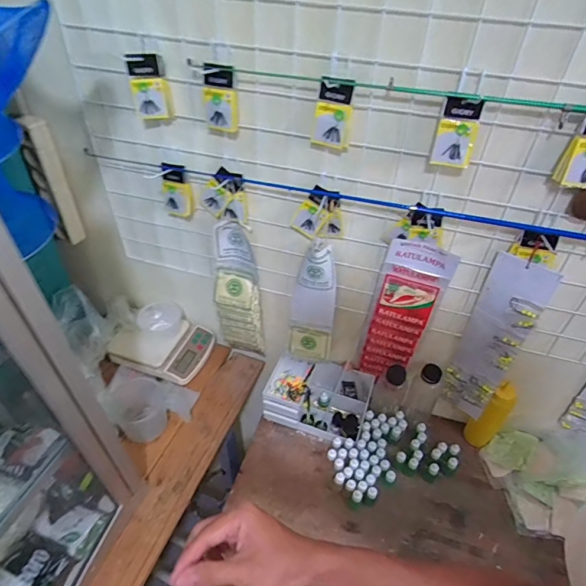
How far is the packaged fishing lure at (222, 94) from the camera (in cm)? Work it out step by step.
Edges: (217, 64), (223, 132)
Actual span ~ 10.5 cm
Span in the image = sqrt((223 - 217)**2 + (132 - 64)**2) = 68 px
Focal length ~ 420 px
Distance = focal length * actual span / span in the image = 420 * 10.5 / 68 = 64.9 cm
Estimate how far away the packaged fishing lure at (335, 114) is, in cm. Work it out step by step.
Edges: (337, 79), (328, 148)
Actual span ~ 10.2 cm
Span in the image = sqrt((337 - 328)**2 + (148 - 79)**2) = 70 px
Distance = focal length * actual span / span in the image = 420 * 10.2 / 70 = 61.2 cm
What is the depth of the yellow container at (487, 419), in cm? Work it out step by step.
Edges: (515, 390), (467, 442)
Actual span ~ 15.4 cm
Span in the image = sqrt((515 - 467)**2 + (442 - 390)**2) = 71 px
Distance = focal length * actual span / span in the image = 420 * 15.4 / 71 = 91.1 cm
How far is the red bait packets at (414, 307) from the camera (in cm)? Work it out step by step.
Edges: (428, 242), (372, 375)
Actual span ~ 28.0 cm
Span in the image = sqrt((428 - 372)**2 + (375 - 242)**2) = 144 px
Distance = focal length * actual span / span in the image = 420 * 28.0 / 144 = 81.7 cm
